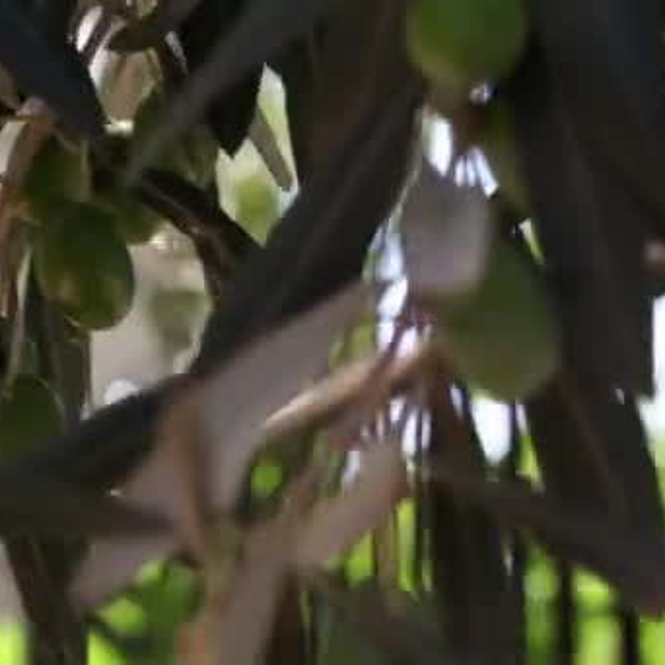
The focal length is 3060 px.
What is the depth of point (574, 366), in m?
0.43
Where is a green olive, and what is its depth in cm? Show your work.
Position in the image: (502, 329)
Opposite edges: (502, 244), (502, 399)
Size in the image = 399 − 244 = 155 px
True size ≈ 2.1 cm
Distance = focal length × true size / size in the image = 3060 × 2.1 / 155 = 41.5 cm
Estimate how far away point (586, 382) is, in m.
0.44
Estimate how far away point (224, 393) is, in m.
0.41
